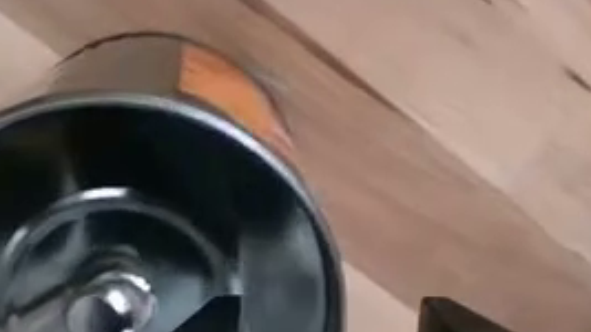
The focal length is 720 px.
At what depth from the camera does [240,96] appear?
147mm

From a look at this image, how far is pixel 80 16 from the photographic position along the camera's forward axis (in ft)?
0.624

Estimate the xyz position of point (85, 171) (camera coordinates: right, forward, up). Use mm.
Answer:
(-33, 111, -1)

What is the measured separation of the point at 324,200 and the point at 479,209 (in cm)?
4.8

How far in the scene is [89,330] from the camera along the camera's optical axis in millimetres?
109

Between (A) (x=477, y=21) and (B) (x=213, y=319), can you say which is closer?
(B) (x=213, y=319)

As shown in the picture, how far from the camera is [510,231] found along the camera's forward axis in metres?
0.224

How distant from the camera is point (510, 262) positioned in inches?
8.95

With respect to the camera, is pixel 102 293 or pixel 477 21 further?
pixel 477 21

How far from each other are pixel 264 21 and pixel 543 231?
10.8 centimetres

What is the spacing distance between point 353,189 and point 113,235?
0.362 ft

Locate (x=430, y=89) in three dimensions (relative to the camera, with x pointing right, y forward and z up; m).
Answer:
(0.039, 0.209, 0.022)

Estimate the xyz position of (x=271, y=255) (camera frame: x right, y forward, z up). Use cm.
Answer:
(-0.4, 11.6, -1.5)

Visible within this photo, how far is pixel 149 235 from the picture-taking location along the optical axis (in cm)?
11.5

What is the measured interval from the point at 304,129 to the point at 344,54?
0.078ft

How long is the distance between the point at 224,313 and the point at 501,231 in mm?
147

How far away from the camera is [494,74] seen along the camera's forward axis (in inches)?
8.24

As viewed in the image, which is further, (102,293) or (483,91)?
(483,91)

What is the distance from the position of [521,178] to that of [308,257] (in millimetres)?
124

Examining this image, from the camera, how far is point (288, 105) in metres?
0.205

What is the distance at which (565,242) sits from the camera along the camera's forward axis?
22.7 centimetres
